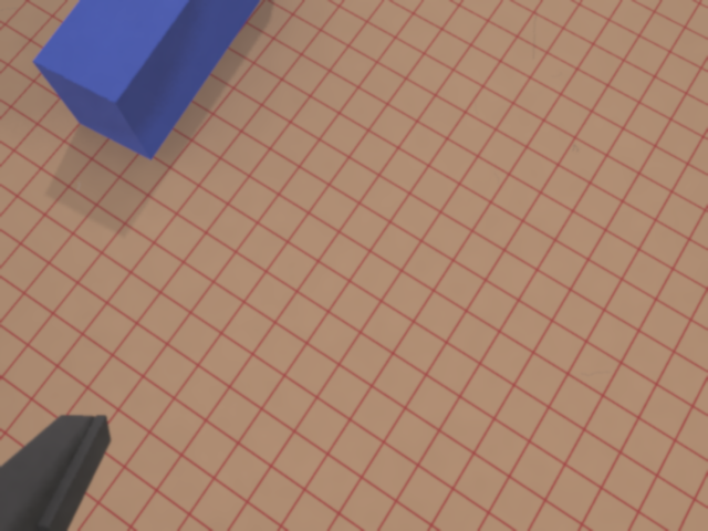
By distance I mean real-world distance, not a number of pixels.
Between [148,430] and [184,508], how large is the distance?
2.7 centimetres

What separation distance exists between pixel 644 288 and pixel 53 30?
239 millimetres

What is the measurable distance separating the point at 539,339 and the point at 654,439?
1.88 inches

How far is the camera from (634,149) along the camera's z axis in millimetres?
261

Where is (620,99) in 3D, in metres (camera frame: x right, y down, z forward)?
(0.099, -0.062, 0.267)

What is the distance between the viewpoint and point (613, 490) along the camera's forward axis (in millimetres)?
226

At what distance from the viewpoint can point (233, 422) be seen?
0.233 m

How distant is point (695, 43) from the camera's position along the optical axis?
0.274 metres

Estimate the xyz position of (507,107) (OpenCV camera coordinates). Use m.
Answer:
(0.057, -0.059, 0.266)

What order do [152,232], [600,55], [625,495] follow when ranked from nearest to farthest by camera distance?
[625,495] → [152,232] → [600,55]

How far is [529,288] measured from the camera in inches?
9.67

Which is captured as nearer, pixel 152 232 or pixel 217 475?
pixel 217 475

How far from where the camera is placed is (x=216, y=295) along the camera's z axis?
245 mm

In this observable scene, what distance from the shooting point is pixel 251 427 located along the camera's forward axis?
0.232 meters

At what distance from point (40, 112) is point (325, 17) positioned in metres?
0.113

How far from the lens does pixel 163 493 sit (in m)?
0.226

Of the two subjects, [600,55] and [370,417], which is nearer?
[370,417]
